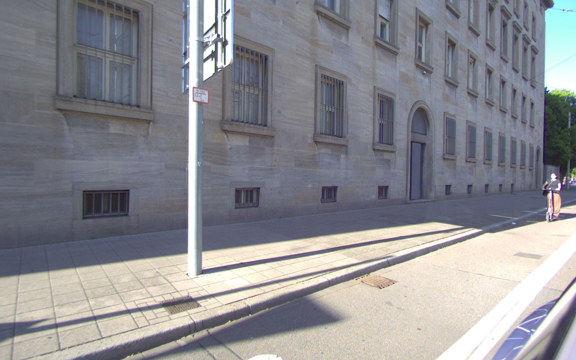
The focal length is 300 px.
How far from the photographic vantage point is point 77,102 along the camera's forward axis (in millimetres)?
5515

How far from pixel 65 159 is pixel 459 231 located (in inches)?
357

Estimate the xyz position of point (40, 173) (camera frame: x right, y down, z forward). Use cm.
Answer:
(-435, -11, 526)

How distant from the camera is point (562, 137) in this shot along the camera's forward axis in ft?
132

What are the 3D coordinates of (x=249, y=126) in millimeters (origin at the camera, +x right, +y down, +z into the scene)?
(-1010, -1374, 8025)

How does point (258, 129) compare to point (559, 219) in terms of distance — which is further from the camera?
point (559, 219)

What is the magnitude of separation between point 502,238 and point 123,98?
9.46 m

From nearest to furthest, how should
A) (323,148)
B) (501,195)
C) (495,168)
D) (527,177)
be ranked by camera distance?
(323,148)
(501,195)
(495,168)
(527,177)

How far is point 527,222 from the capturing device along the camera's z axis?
1054 cm

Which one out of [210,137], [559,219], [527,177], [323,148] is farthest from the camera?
[527,177]

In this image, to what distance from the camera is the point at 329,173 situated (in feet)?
33.8

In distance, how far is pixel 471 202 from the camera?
50.4 ft

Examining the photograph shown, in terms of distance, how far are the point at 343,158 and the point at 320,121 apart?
1674 millimetres

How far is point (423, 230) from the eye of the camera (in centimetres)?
784

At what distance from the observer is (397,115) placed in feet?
42.9

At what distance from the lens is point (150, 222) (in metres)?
6.50

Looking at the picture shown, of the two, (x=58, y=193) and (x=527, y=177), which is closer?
(x=58, y=193)

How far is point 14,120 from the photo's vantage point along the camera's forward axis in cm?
502

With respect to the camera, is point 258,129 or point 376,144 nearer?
point 258,129

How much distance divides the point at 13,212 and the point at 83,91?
2419mm

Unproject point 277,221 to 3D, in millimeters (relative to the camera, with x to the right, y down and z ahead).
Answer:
(-272, 1085, 8169)

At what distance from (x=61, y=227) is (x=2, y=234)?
792 mm

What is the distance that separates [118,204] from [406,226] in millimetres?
7087
